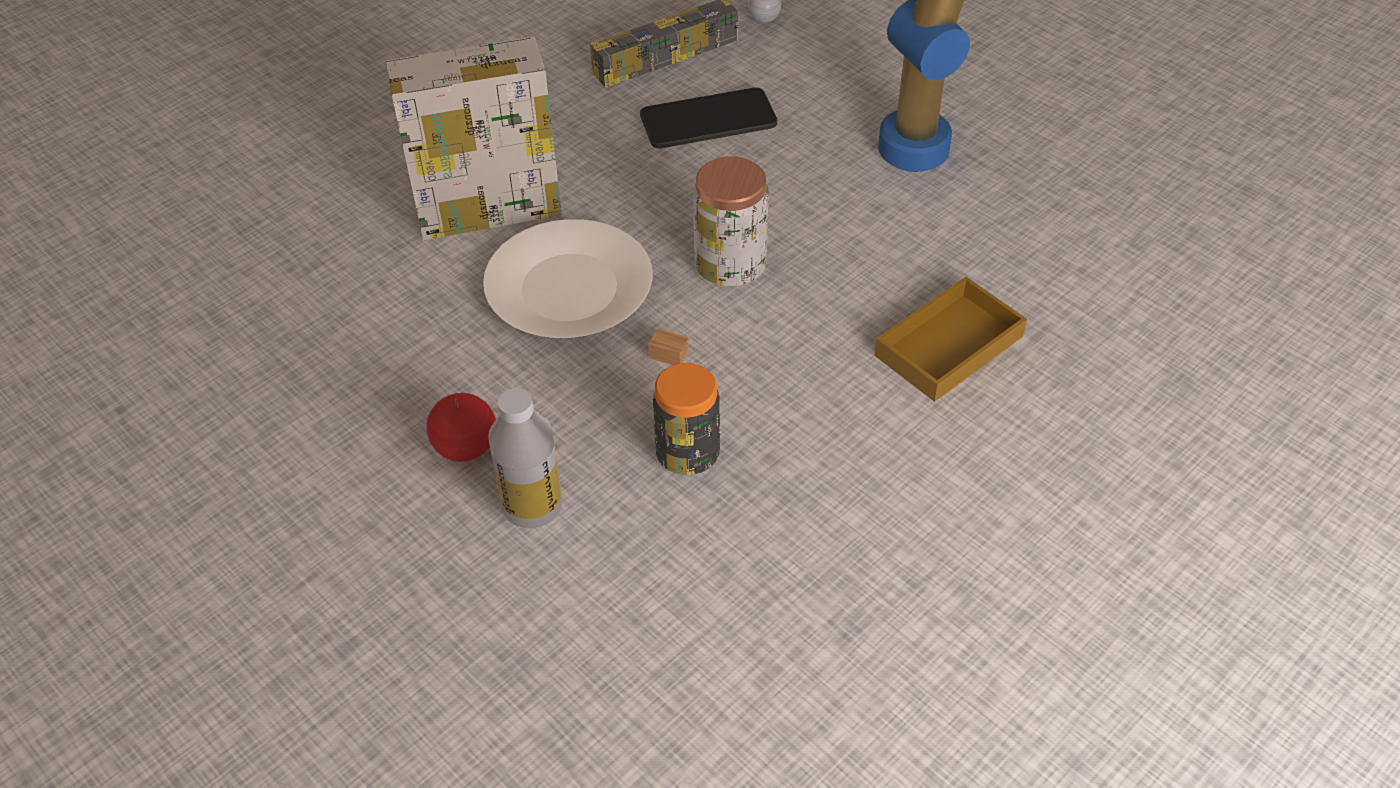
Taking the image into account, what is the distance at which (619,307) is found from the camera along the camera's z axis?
59.38 inches

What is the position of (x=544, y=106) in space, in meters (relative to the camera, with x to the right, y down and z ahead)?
(-0.165, -0.305, 1.503)

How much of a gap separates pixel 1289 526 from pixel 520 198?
0.869 m

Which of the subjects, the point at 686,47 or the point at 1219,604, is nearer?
the point at 1219,604

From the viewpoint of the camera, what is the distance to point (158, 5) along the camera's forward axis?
75.02 inches

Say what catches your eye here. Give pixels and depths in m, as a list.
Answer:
- plate (567, 278): 1.549 m
- jar (730, 221): 1.464 m

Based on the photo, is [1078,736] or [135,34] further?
[135,34]

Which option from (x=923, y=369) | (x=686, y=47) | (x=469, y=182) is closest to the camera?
(x=923, y=369)

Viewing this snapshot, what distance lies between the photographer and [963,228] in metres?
1.600

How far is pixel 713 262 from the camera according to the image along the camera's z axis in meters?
1.515

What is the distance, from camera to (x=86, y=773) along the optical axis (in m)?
1.177

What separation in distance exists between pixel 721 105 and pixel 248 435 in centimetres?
70.0

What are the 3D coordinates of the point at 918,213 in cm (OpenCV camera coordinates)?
(25.0, -20.6, 161.7)

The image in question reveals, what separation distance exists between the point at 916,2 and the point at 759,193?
11.55 inches

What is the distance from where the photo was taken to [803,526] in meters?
1.333

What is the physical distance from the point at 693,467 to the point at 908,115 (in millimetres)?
532

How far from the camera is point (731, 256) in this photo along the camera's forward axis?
150.2cm

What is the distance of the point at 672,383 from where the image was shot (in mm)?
1315
